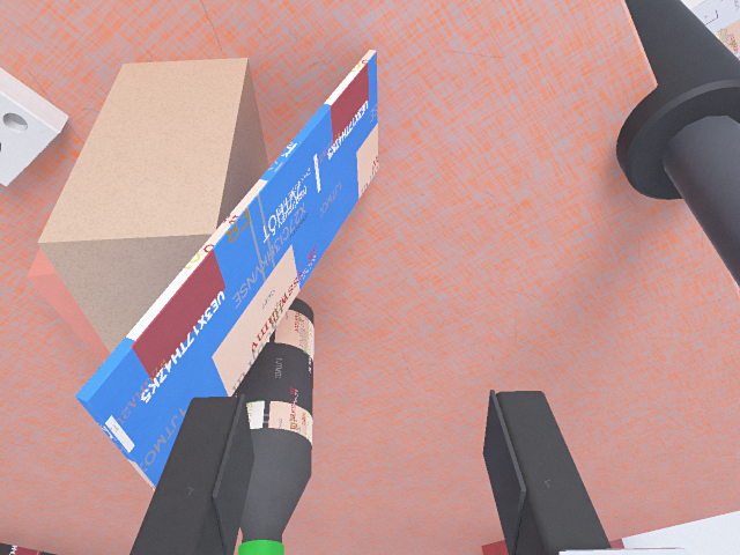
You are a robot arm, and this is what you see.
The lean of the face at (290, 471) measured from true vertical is 25°.
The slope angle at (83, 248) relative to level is 0°.
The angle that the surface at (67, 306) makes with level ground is 0°.
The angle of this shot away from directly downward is 49°.
